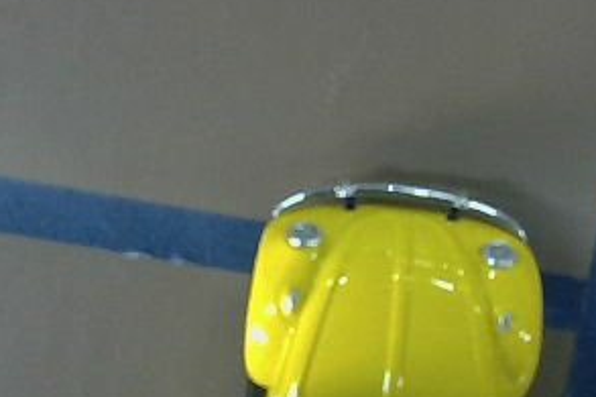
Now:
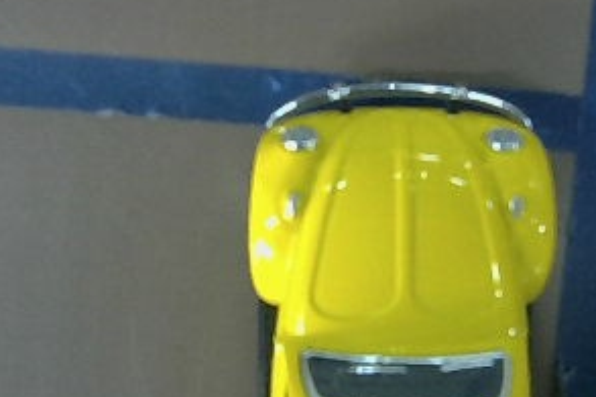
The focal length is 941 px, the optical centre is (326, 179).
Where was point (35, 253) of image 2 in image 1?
[51, 379]
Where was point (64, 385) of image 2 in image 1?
out of view
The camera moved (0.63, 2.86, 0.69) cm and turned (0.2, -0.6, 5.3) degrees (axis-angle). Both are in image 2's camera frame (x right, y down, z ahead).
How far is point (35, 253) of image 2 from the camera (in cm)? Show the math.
Match in image 1: (51, 379)
Lens distortion: small
Corrected for the turn = (51, 379) rotated by (-0.2, 0.6, -5.3) degrees = (81, 406)
Disparity in y = 406 - 253 = 153 px
Pixels from centre = 406 - 179 = 227 px
Depth = (focal length * move down - pixels from centre * move ahead) / disparity = (941 * 2.86 - 227 * 0.69) / 153 = (2691.26 - 156.63) / 153 = 2534.63 / 153 = 16.6 cm
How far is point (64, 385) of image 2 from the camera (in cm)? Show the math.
Match in image 1: out of view, so can't triangulate
Depth ≈ 16.9 cm
